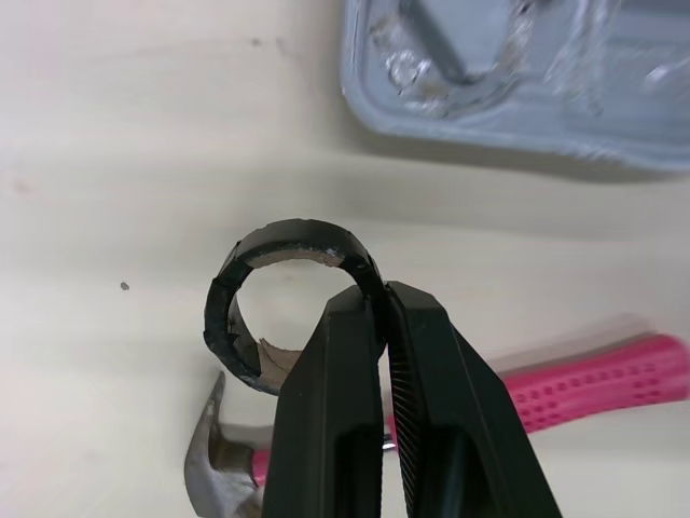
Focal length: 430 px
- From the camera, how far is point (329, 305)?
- ~0.083m.
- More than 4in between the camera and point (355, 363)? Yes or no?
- No.
